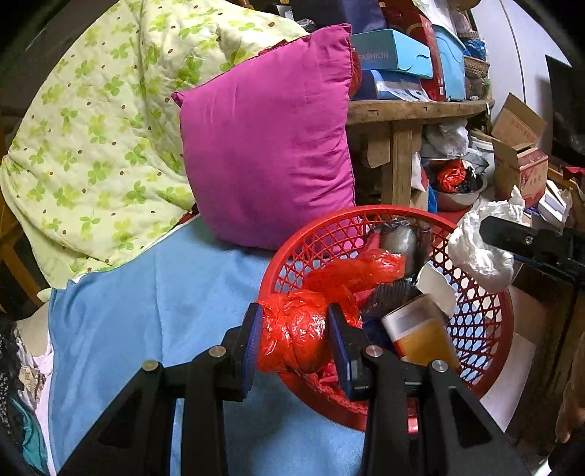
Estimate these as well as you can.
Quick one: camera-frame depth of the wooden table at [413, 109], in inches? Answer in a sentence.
The z-distance from the camera to the wooden table at [413, 109] is 15.1 inches.

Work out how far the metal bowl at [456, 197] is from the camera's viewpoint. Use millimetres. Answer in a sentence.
The metal bowl at [456, 197] lies at roughly 935 millimetres from the camera.

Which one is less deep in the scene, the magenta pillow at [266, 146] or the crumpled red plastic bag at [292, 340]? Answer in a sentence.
Measured from the camera, the closer of the magenta pillow at [266, 146] and the crumpled red plastic bag at [292, 340] is the crumpled red plastic bag.

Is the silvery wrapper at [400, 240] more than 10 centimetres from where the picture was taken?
yep

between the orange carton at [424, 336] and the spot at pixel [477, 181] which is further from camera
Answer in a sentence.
Looking at the orange carton at [424, 336] and the spot at pixel [477, 181], the one further back is the spot at pixel [477, 181].

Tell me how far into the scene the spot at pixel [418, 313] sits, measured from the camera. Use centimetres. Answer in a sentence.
Seen from the camera, the spot at pixel [418, 313] lies at a depth of 16.8 centimetres.

